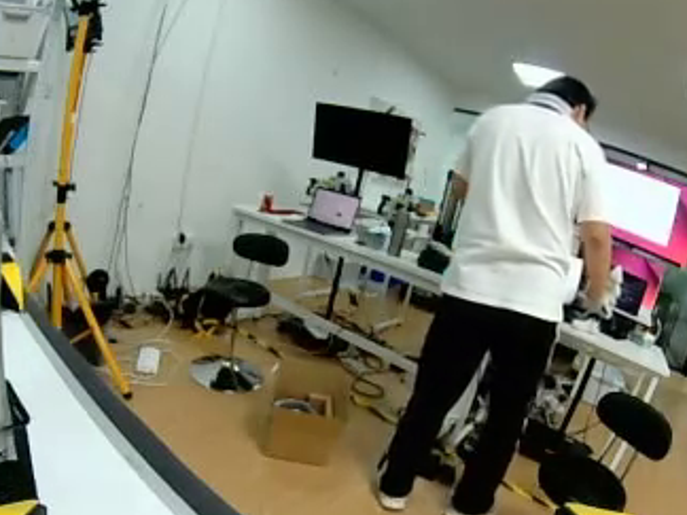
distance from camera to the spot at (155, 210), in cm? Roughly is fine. About 274 cm.
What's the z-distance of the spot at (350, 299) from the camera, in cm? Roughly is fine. Roughly 374 cm.
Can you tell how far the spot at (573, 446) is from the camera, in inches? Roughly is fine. Close to 79 in.
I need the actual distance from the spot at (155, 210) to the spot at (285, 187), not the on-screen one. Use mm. Somewhere around 1230 mm.
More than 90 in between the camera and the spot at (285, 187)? Yes
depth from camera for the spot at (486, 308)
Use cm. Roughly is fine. Somewhere near 125 cm.
